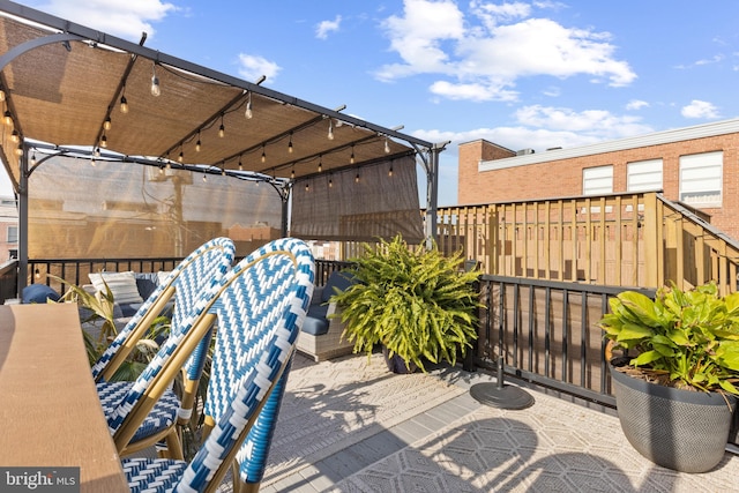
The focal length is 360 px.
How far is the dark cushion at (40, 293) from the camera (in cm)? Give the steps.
Edge pixels: (21, 295), (60, 295)
Actual size ~ 36.7 cm
Size in the image = 60 - 21 = 39 px
Depth = focal length * actual size / size in the image = 360 * 36.7 / 39 = 338.8 cm
